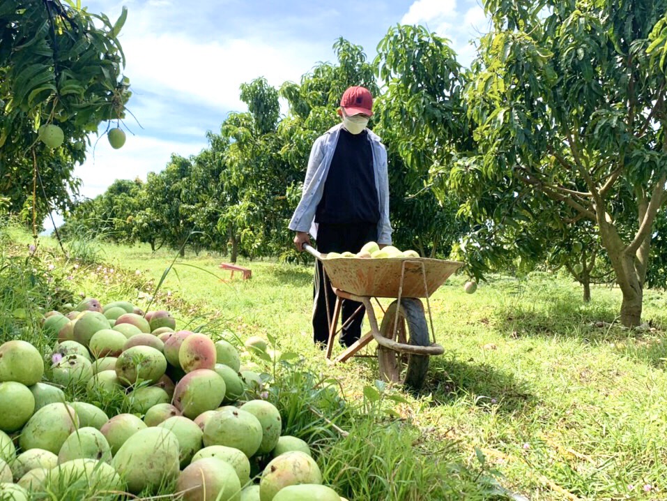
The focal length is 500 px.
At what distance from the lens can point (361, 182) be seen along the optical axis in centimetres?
433

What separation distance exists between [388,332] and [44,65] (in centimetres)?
285

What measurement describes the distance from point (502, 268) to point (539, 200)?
3.11 ft

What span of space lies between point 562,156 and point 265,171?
8.81 metres

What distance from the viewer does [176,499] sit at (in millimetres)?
1088

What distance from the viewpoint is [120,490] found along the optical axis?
1.08 m

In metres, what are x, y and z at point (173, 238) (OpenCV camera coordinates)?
(-10.22, -0.74, 31.52)

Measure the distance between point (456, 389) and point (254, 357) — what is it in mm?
1684

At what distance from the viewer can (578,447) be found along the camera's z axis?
268 centimetres

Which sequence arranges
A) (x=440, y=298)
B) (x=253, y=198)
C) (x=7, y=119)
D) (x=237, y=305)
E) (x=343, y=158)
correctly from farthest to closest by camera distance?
(x=253, y=198) → (x=440, y=298) → (x=237, y=305) → (x=343, y=158) → (x=7, y=119)

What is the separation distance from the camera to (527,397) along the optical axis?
340 cm

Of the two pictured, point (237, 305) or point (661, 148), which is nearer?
point (661, 148)

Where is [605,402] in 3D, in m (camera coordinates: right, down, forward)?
(1.76, 0.98, 3.29)

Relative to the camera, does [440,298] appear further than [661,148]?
Yes

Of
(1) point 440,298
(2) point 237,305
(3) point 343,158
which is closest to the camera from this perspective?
(3) point 343,158

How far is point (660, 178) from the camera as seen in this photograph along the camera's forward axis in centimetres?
466

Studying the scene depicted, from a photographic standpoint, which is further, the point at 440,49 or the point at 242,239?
the point at 242,239

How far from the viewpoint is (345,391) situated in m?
3.13

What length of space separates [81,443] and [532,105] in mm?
5445

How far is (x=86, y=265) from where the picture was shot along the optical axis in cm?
723

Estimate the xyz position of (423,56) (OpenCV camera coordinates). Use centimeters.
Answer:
(110, -239, 618)

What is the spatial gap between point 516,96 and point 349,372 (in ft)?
12.1

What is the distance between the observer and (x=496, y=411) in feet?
10.2
